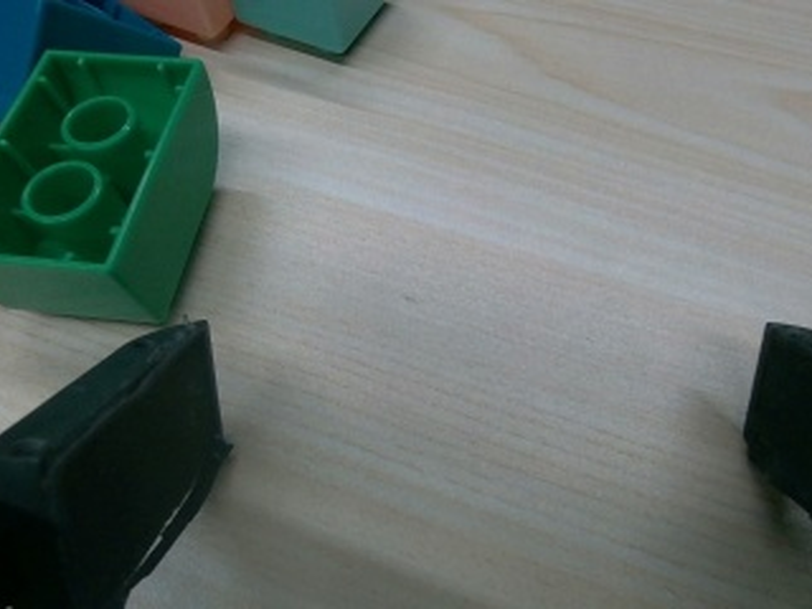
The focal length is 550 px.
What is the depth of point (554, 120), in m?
0.132
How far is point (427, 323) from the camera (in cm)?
10.8
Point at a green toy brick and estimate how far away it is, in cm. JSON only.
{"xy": [64, 232], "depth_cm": 9.4}
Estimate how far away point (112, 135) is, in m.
0.101
